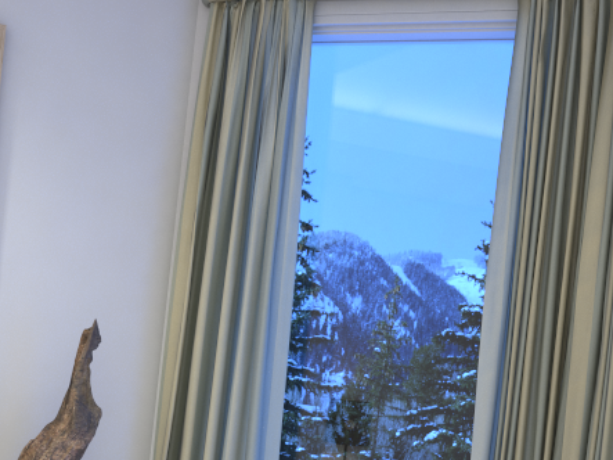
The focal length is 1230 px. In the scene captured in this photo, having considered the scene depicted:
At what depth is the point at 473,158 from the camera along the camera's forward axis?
3.54m

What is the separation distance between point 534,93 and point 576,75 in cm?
11

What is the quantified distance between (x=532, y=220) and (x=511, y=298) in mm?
211

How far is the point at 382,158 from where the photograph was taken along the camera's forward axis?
143 inches

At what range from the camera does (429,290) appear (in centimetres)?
352

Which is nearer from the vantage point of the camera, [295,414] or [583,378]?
[583,378]

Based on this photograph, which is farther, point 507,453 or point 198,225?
point 198,225

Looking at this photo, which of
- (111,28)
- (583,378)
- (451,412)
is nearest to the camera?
(583,378)

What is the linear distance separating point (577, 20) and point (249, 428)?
1384 mm

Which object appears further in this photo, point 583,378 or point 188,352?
point 188,352

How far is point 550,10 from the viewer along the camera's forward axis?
3408 mm

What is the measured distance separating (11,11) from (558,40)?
4.95ft

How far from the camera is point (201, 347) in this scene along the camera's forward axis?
3.54m

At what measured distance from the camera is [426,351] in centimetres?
350

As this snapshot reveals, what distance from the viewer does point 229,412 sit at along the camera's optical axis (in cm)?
348

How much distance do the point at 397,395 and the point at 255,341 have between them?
0.43 m

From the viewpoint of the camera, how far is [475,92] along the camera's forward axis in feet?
11.7

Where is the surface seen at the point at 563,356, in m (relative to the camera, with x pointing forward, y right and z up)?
(3.30, 0.67, -0.34)

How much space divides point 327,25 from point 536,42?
0.61 m

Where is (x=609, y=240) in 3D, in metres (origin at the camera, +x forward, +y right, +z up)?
(3.21, 0.75, -0.03)

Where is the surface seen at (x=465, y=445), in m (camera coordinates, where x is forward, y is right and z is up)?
(3.42, 0.44, -0.60)

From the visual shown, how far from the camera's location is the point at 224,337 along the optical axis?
3520 millimetres

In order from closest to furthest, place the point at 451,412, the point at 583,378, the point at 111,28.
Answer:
the point at 583,378 → the point at 451,412 → the point at 111,28
